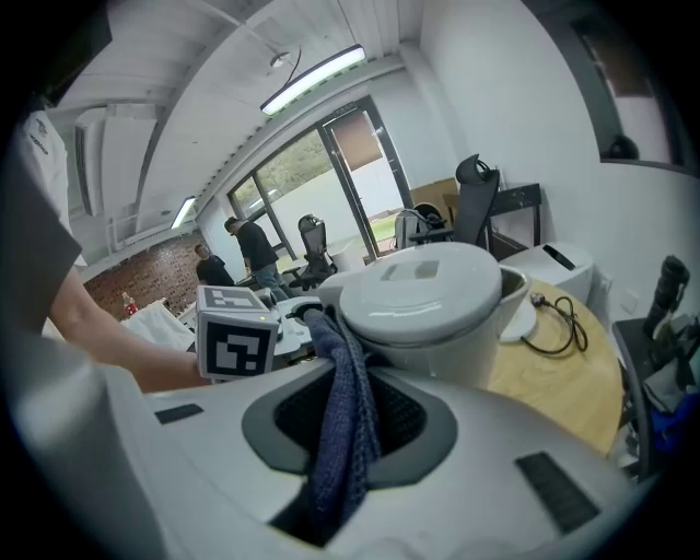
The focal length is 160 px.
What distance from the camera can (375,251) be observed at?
292.3 cm

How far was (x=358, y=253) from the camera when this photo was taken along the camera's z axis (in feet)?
9.228

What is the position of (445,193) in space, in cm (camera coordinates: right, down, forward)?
(122.0, -107.8, 184.4)

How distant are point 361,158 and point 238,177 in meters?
2.459

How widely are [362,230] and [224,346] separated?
2.802 m

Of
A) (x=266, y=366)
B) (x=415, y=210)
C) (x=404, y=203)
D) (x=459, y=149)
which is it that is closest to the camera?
(x=266, y=366)

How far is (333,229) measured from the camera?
9.532ft

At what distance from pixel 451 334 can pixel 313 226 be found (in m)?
1.792

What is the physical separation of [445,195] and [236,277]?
444.8 centimetres

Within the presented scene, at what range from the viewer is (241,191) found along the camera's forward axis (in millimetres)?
2965

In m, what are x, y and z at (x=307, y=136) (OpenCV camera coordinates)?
(-0.736, -2.326, 2.204)

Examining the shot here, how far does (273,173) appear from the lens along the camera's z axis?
8.660 ft

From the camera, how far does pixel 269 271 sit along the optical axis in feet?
6.349

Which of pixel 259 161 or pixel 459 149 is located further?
pixel 259 161

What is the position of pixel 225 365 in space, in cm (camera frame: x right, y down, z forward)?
(-10.8, 7.7, 10.9)

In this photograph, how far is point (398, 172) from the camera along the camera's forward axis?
2189mm

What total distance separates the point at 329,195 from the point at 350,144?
34.90 inches

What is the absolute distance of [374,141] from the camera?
2068mm

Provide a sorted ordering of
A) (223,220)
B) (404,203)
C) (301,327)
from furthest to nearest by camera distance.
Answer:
(223,220), (404,203), (301,327)

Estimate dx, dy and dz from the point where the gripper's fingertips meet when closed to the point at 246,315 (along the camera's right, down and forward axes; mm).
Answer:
(-80, -20, 14)

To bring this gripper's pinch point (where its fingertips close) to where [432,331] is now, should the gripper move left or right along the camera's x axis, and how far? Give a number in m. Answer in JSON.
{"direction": "right", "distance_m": 0.057}

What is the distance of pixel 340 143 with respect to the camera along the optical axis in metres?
2.189

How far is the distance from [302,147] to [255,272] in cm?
222.2

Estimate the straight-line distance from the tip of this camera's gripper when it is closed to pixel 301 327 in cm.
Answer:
9.2

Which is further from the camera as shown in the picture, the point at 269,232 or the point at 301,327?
the point at 269,232

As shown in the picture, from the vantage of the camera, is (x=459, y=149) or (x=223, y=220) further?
(x=223, y=220)

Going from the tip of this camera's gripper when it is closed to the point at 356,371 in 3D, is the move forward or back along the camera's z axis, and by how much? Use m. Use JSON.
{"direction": "back", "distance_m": 0.018}
